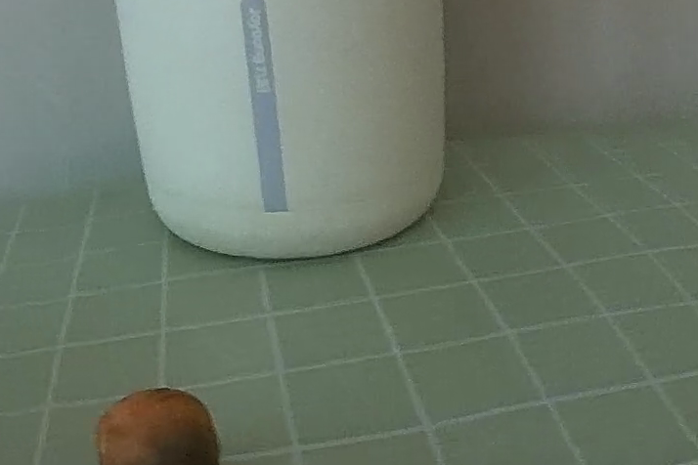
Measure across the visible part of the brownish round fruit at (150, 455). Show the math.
Real size ≈ 3.1 cm
Endpoints: (99, 464), (218, 444)
Size in pixels = √((218 − 99)² + (464 − 444)²) = 121 px
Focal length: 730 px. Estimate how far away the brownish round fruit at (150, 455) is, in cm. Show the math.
Distance from the camera = focal length × real size ÷ size in pixels = 730 × 3.1 ÷ 121 = 18.7 cm
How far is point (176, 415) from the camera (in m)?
0.18
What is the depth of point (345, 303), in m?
0.25
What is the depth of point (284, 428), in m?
0.21
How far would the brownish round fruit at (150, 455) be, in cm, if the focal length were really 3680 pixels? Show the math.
Distance from the camera = focal length × real size ÷ size in pixels = 3680 × 3.1 ÷ 121 = 94.3 cm
